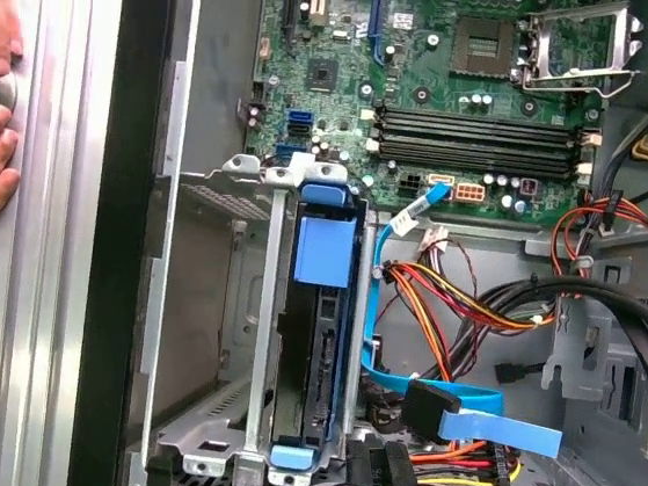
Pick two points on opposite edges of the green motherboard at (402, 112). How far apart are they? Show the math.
Real span ≈ 24.1 cm
Edges: (252, 112), (599, 112)
Apparent span = 599 - 252 = 347 px
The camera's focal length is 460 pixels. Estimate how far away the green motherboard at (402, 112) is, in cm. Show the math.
Depth = focal length · real span / apparent span = 460 · 24.1 / 347 = 31.9 cm
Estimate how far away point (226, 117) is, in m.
0.292
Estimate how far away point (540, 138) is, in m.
0.314
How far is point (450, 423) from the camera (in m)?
0.128
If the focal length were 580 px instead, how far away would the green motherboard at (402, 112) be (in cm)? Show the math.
Depth = focal length · real span / apparent span = 580 · 24.1 / 347 = 40.3 cm
